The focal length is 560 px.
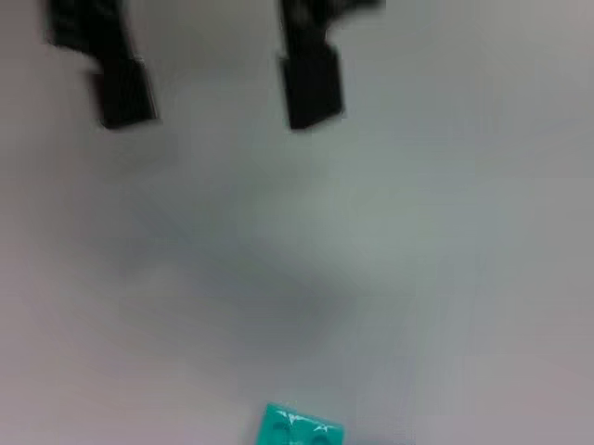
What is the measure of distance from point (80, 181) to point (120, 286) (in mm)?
52

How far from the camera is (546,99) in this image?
250 mm

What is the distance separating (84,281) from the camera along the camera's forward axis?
0.248 m

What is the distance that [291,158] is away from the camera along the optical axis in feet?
0.828

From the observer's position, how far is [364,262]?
241mm

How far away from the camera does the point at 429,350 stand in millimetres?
232

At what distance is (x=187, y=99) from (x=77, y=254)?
86mm

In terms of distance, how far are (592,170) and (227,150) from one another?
6.21 inches

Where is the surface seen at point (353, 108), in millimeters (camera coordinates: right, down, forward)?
(28, -53, 254)

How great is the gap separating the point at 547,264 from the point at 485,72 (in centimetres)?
8.8

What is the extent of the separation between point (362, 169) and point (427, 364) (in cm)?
8.7

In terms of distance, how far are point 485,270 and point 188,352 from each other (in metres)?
0.129

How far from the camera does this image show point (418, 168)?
24.7 cm

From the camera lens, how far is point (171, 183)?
0.835 feet

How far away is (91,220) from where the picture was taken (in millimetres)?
253

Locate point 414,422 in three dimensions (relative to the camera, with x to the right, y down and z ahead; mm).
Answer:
(49, 78, 227)

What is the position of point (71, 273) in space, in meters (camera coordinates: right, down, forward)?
(-0.096, 0.021, 0.249)

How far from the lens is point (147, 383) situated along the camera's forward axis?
0.237 metres
